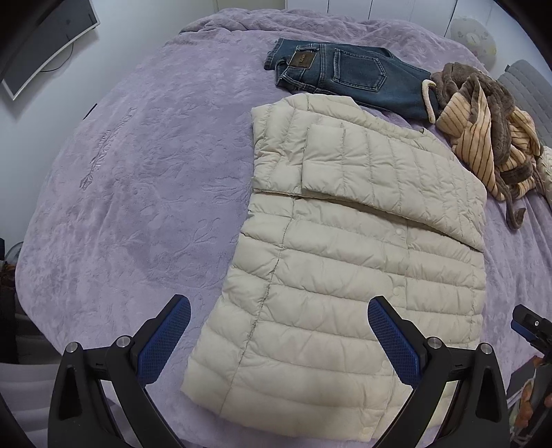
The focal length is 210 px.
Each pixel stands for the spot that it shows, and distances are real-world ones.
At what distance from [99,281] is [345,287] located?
0.370 m

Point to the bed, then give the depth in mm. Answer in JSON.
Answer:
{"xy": [138, 172], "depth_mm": 317}

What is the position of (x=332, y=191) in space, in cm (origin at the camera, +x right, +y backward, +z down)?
(6.9, -26.0, -5.6)

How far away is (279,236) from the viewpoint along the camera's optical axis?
9.92 inches

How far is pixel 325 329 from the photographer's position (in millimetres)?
212

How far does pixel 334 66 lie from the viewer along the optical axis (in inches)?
14.47

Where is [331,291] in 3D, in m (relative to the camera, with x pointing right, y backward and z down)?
(0.059, -0.225, 0.063)

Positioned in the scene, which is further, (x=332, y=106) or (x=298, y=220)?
(x=332, y=106)

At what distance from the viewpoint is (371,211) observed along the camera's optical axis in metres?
0.271

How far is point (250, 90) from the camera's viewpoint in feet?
1.278

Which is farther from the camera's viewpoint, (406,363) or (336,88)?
(336,88)

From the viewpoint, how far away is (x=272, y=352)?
203mm

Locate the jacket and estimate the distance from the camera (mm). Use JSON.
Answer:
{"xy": [345, 276], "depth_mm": 232}

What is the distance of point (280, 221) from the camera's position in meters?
0.262

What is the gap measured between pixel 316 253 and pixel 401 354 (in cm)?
17.7

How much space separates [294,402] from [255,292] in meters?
0.135

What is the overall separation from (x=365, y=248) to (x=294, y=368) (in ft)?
0.533

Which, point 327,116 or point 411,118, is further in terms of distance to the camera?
point 411,118

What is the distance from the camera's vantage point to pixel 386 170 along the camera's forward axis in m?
0.266
